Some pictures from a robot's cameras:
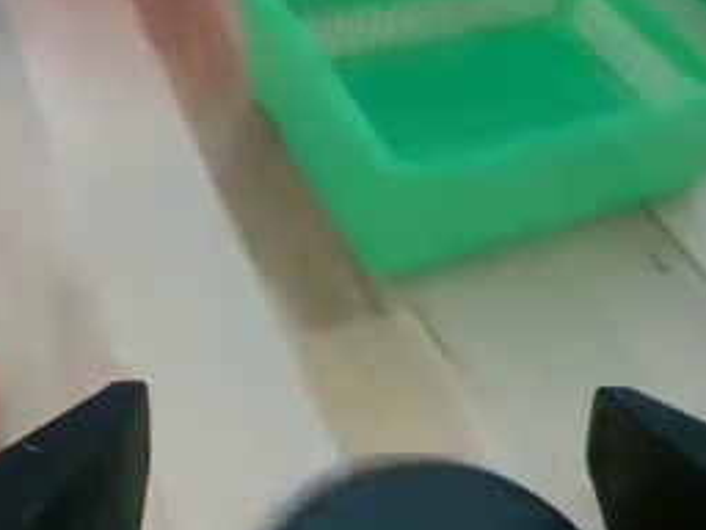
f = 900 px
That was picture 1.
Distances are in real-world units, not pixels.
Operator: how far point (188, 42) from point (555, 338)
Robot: 16.2 cm
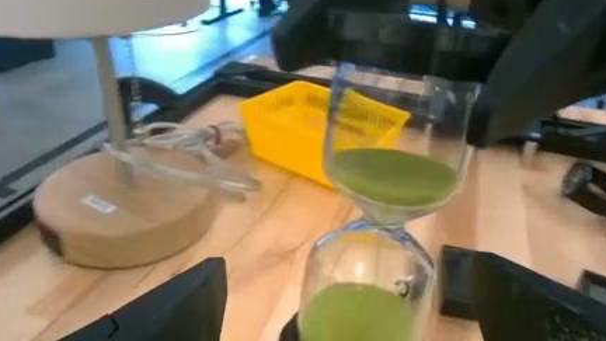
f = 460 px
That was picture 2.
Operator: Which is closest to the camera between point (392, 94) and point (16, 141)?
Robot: point (392, 94)
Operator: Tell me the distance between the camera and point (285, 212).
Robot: 41.4 cm
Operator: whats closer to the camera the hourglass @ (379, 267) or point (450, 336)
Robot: the hourglass @ (379, 267)
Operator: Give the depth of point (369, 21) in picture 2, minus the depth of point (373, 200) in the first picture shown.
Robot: -13.5 cm
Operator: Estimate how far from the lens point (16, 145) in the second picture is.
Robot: 234.0 cm
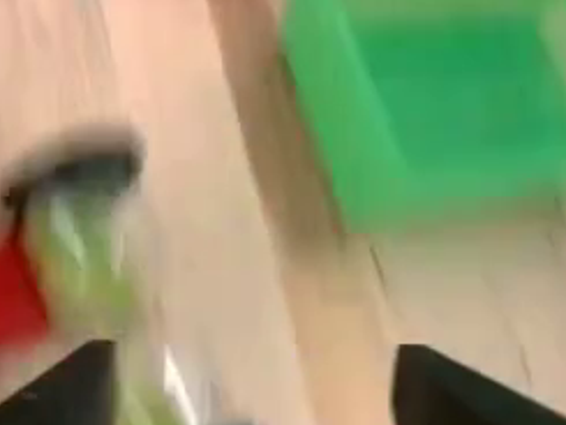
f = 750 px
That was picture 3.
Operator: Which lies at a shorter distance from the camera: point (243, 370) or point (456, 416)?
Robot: point (456, 416)
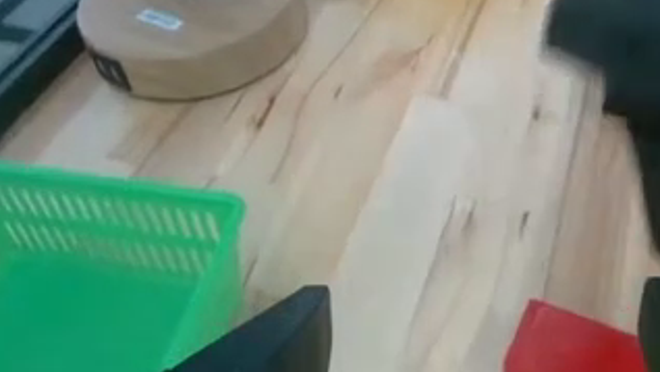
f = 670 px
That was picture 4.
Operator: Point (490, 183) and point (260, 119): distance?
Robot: 14.2 cm
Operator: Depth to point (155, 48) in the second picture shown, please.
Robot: 383.7 cm
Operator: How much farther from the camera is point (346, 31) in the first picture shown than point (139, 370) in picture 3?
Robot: 5.8 cm
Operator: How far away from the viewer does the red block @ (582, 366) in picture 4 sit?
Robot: 25.5 cm
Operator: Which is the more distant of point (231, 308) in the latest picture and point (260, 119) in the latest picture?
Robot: point (260, 119) in the latest picture
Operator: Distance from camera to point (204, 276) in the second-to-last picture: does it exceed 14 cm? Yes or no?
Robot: yes
